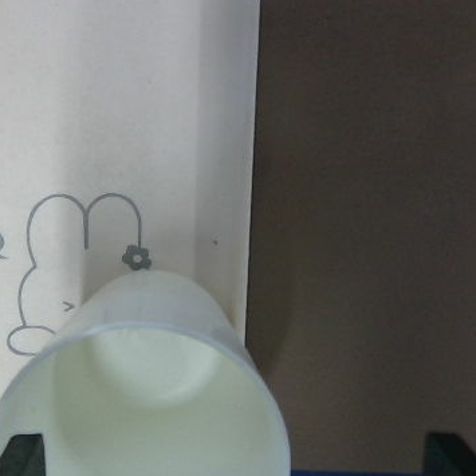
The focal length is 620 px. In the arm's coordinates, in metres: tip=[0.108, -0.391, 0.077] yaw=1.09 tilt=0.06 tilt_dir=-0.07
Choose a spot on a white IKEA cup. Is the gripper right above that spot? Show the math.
White IKEA cup: at (152, 408)
Spot straight below the gripper: (221, 338)
Gap right in the picture: about -0.028 m
Gap up in the picture: about -0.028 m
Picture right, in the arm's axes = (cos(yaw), sin(yaw)) = (cos(1.09), sin(1.09)) = (0.462, 0.887)
Picture up, in the arm's axes = (-sin(yaw), cos(yaw)) = (-0.887, 0.462)
Move = gap right * picture right + gap up * picture up = -0.028 * (0.462, 0.887) + (-0.028) * (-0.887, 0.462) = (0.012, -0.038) m
Goal = tip + move = (0.108, -0.391) + (0.012, -0.038) = (0.120, -0.429) m
Length of the move = sqrt(0.012^2 + (-0.038)^2) = 0.040 m
Lined up (within 0.02 m)? 0.040 >= 0.02, so no
